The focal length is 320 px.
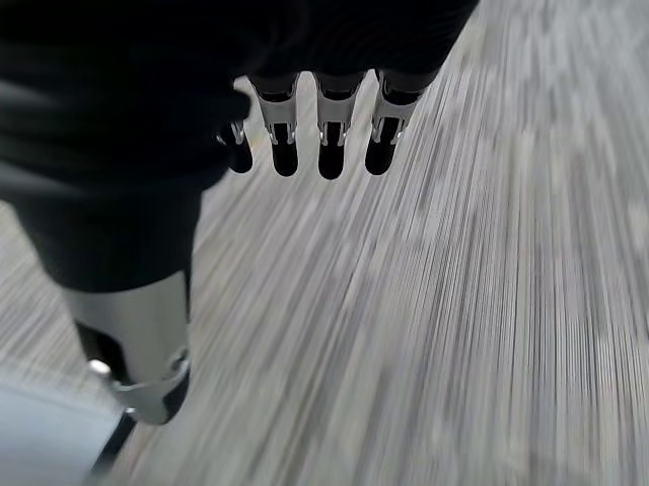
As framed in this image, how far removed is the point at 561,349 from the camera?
22.18 inches

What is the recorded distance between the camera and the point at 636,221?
64.5 centimetres

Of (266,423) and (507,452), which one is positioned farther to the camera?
(266,423)

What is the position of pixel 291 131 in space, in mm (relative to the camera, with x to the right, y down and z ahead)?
(-7, -56, 141)

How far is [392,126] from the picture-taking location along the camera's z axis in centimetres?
12.6

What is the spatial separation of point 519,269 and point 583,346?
186mm

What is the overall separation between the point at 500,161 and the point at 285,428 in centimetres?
88.6

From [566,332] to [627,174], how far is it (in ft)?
1.429

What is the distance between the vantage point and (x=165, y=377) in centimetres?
8.6

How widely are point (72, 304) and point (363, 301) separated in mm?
739

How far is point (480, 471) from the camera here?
1.660 feet

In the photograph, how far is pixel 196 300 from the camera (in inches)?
40.46

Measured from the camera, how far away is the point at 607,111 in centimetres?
84.3

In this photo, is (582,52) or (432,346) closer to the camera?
(432,346)

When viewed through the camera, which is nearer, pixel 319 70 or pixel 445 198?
pixel 319 70

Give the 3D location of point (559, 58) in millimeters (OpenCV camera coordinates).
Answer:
(846, -670, 1061)

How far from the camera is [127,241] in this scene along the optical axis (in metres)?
0.062

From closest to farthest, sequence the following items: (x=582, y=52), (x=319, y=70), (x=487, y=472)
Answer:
(x=319, y=70), (x=487, y=472), (x=582, y=52)

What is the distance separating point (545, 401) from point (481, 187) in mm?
550

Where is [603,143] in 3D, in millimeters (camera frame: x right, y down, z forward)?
(743, -287, 792)

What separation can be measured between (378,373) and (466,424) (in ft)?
0.577

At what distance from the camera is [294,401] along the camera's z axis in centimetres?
69.4

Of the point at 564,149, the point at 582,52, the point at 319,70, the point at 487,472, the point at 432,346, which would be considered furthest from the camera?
the point at 582,52
